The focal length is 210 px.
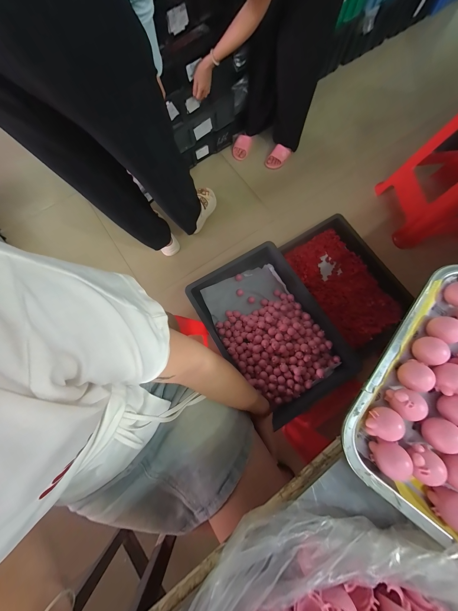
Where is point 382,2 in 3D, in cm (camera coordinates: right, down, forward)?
(84.4, -166.7, 115.9)

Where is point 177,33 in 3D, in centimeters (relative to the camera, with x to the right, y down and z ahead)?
(-18.5, -97.8, 75.8)

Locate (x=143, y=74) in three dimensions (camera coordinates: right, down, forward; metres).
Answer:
(-0.210, -0.563, 0.514)

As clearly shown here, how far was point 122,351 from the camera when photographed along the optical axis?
0.177 m

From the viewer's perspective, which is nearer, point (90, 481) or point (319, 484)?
point (319, 484)

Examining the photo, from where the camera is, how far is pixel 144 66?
498 mm

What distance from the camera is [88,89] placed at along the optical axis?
19.41 inches

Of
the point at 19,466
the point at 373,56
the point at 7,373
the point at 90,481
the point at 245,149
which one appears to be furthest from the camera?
the point at 373,56

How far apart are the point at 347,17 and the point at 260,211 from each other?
115.6 centimetres

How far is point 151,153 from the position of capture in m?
0.715

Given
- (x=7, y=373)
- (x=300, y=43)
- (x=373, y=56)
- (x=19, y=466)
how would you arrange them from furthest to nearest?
(x=373, y=56) → (x=300, y=43) → (x=19, y=466) → (x=7, y=373)

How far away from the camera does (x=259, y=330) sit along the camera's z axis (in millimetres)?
813

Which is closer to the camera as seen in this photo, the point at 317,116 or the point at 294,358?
the point at 294,358

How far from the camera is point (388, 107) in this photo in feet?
4.384

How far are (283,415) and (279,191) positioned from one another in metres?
1.116

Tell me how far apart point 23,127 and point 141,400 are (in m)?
0.645

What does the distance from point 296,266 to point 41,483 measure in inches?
40.27

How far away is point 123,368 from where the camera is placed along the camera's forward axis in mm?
193

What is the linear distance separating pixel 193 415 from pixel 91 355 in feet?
0.889

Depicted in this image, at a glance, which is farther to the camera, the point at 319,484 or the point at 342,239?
the point at 342,239

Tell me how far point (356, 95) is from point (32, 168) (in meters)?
1.969

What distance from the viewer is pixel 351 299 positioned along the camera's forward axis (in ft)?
3.261

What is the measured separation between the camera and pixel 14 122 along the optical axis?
0.452 metres
